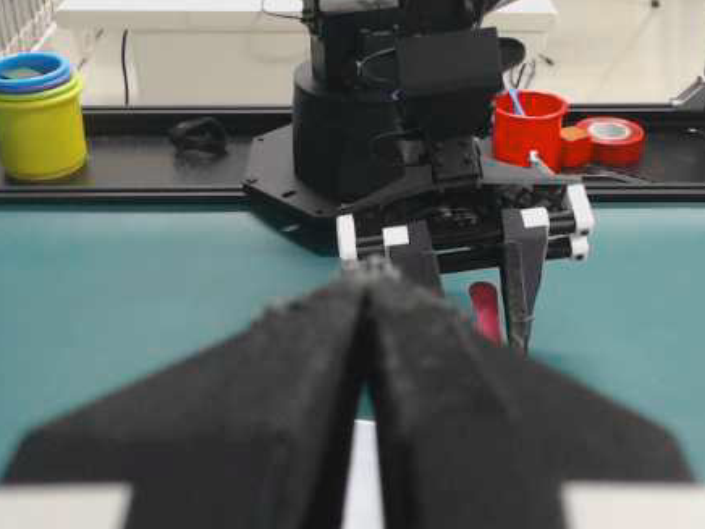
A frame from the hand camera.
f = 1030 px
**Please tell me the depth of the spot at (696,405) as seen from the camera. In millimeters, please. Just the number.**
602

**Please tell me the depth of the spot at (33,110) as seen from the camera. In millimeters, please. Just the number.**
816

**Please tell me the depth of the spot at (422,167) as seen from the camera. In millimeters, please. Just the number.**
565

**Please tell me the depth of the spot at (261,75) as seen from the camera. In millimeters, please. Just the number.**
1513

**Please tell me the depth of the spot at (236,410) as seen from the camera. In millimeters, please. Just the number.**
71

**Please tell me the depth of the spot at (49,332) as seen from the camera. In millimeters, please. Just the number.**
660

